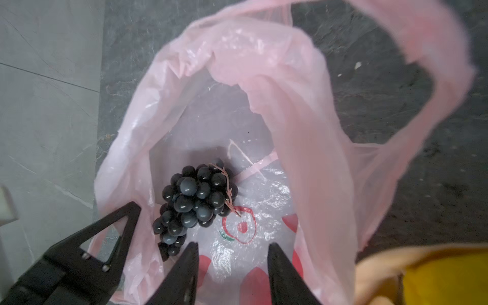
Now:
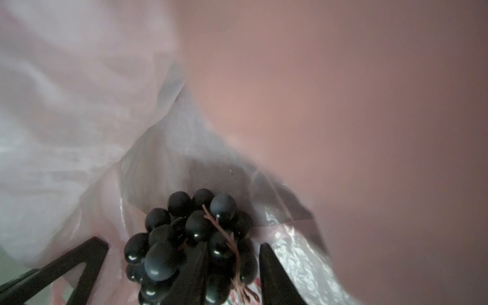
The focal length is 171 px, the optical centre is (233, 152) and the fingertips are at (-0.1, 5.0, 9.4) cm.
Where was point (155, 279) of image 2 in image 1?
[186, 194]
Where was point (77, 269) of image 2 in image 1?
[123, 220]
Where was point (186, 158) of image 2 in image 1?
[187, 151]
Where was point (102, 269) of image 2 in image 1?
[138, 219]
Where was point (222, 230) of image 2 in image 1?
[221, 169]
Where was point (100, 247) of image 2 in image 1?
[136, 207]
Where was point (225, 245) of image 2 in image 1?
[220, 179]
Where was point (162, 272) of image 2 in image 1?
[191, 189]
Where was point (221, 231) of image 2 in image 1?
[220, 170]
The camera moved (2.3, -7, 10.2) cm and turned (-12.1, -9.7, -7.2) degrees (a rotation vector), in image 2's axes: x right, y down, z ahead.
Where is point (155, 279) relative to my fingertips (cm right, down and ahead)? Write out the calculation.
Match in image 1: (186, 194)
Lens distortion: small
Corrected for the turn = (186, 194) rotated by (12.1, 9.7, 7.2) degrees = (214, 152)
Disparity in y = 152 - 279 = -127 px
Pixels from centre = 152 - 152 = 0 px
Depth = (focal length · move down - pixels from centre · move ahead) / disparity = (171 · (-7) - 0 · 10.2) / (-127) = (-1197 - 0) / (-127) = -1197 / (-127) = 9.4 cm
Right of the camera ≈ -4.3 cm
Down from the camera ≈ 6.5 cm
From the fingertips = (right, down, depth) - fingertips = (-4.3, 6.5, 9.4) - (-0.1, 5.0, 9.4) = (-4.2, 1.5, 0.0) cm
Between the fingers? maybe
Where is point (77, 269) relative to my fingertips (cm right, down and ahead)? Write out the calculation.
Match in image 1: (123, 220)
Lens distortion: small
Corrected for the turn = (123, 220) rotated by (12.1, 9.7, 7.2) degrees = (160, 166)
Disparity in y = 166 - 269 = -103 px
Pixels from centre = 166 - 152 = 14 px
Depth = (focal length · move down - pixels from centre · move ahead) / disparity = (171 · (-7) - 14 · 10.2) / (-103) = (-1197 - 142.8) / (-103) = -1339.8 / (-103) = 13.0 cm
Right of the camera ≈ -11.8 cm
Down from the camera ≈ 8.3 cm
From the fingertips = (right, down, depth) - fingertips = (-11.8, 8.3, 13.0) - (-0.1, 5.0, 9.4) = (-11.7, 3.3, 3.6) cm
Between the fingers? no
